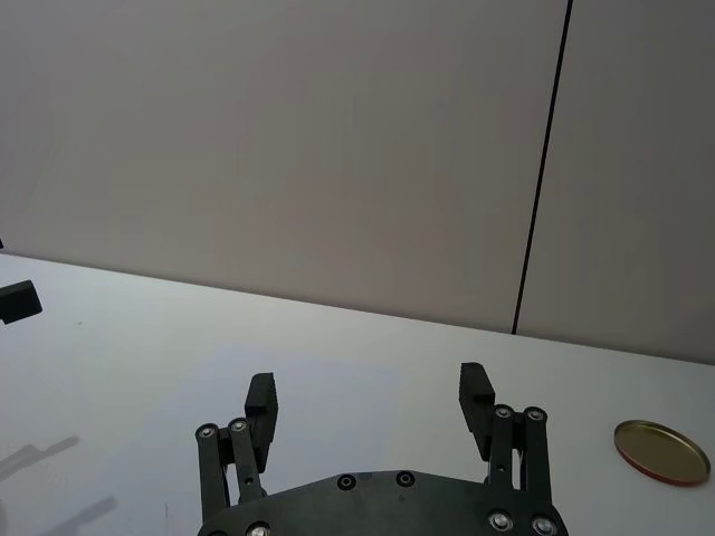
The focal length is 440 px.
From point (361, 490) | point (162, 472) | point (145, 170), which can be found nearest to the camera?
point (361, 490)

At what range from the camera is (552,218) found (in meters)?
0.518

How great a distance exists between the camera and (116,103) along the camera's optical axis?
602mm

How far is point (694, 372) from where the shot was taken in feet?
1.611

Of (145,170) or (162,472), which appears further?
(145,170)

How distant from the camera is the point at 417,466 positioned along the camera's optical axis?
346 millimetres

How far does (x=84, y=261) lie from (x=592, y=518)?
756mm

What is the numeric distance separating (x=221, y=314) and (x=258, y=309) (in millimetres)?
43

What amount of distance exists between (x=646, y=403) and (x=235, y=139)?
0.572 metres

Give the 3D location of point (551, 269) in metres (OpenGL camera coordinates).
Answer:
(0.234, -0.002, -0.534)

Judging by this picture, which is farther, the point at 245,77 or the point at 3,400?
the point at 245,77

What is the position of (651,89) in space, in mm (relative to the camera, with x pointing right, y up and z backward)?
(308, 188, -458)

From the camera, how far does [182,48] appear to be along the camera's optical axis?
1.827 ft

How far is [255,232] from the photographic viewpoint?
2.043 ft

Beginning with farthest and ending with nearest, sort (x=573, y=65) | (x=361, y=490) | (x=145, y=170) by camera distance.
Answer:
(x=145, y=170), (x=573, y=65), (x=361, y=490)

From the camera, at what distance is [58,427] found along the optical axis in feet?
1.159

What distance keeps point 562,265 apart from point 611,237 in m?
0.062

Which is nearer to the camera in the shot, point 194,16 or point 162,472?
point 162,472

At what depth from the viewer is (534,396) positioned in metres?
0.425

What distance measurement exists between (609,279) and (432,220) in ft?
0.725

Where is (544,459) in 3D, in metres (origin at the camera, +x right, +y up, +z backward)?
(0.058, -0.060, -0.137)

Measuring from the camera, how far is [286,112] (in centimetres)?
56.4

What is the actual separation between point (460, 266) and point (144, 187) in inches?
18.40
